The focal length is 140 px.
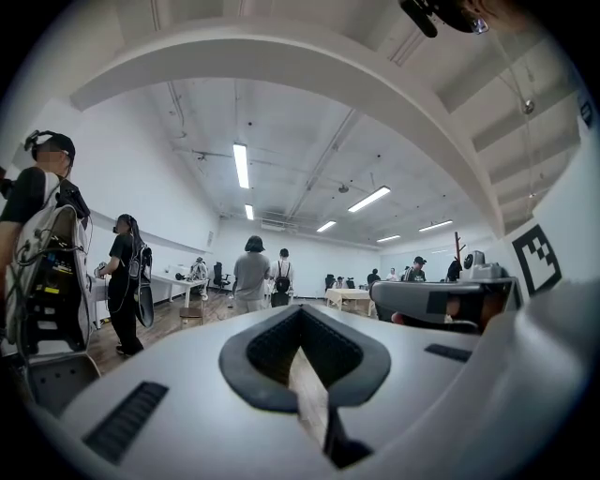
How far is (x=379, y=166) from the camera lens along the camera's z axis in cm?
256.1

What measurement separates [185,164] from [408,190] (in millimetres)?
5300

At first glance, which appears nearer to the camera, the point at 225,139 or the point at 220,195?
the point at 225,139

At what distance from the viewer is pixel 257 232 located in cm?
542.8

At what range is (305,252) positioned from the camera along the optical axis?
223.62 inches

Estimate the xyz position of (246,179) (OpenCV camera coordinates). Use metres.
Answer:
(-1.008, -1.056, 2.473)

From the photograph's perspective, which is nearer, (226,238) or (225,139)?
(225,139)

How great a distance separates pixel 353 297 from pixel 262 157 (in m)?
4.196

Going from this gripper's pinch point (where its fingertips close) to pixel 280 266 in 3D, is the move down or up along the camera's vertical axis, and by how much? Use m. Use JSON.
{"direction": "down", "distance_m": 0.576}

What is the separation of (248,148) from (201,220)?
8.441ft

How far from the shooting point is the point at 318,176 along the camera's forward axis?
2992mm

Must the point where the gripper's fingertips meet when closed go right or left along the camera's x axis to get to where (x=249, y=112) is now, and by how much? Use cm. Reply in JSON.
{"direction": "left", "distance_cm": 74.5}

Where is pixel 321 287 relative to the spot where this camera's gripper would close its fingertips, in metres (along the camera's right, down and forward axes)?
(0.912, 2.149, 5.508)

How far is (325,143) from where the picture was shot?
7.314 ft

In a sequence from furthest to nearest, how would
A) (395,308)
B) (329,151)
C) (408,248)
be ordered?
(408,248), (329,151), (395,308)

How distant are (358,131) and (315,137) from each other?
2.393ft

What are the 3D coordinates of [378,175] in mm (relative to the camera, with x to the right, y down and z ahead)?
(1827, -1368, 2846)

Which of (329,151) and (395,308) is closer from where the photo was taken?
(395,308)

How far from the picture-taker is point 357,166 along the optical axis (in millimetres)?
2694

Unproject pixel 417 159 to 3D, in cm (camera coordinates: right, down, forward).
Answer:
(237.8, -151.0, 210.9)

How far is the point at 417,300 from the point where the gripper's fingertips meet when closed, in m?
0.090

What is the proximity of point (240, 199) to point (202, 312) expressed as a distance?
3.489 m

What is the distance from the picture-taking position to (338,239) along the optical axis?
6.017 m

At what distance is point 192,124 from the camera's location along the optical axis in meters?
1.573

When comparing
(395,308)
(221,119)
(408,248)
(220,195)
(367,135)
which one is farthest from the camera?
(408,248)

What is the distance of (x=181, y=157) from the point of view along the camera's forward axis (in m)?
2.003
